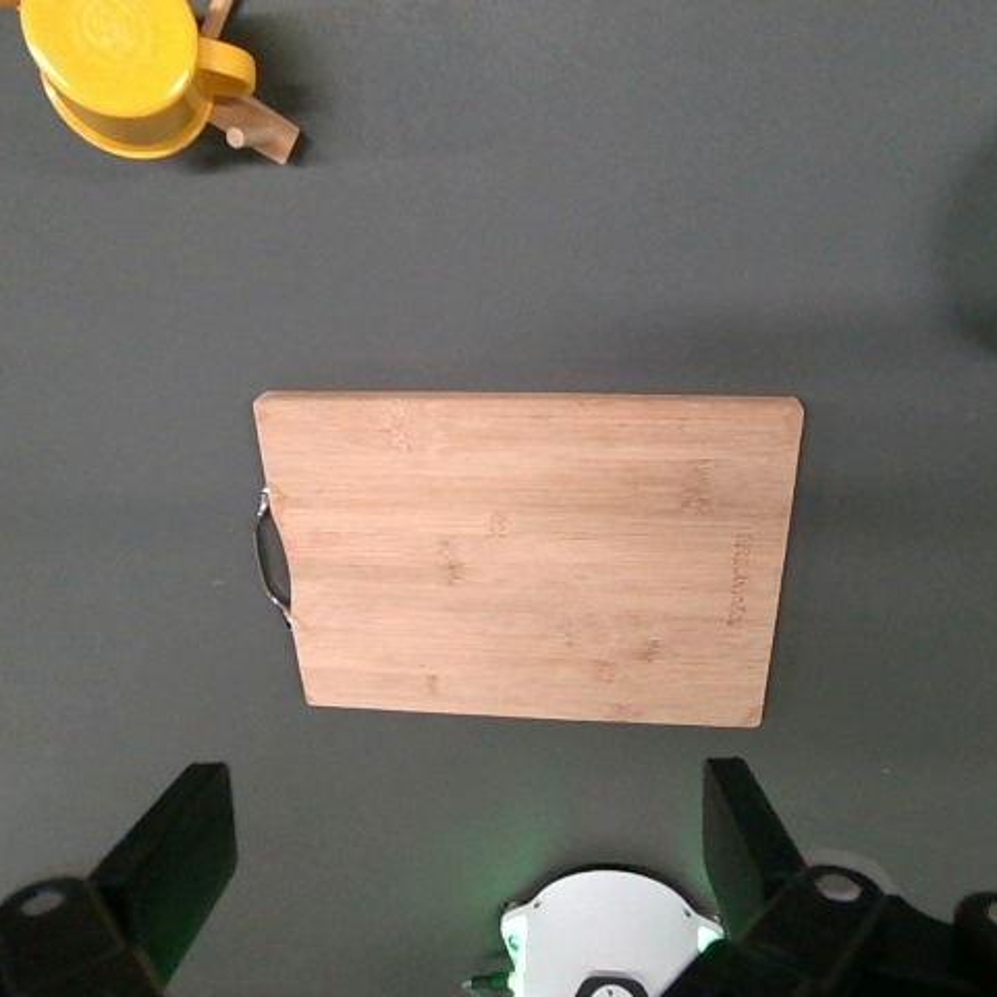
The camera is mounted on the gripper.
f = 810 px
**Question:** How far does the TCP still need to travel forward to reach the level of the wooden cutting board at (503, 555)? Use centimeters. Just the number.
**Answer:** 36.1

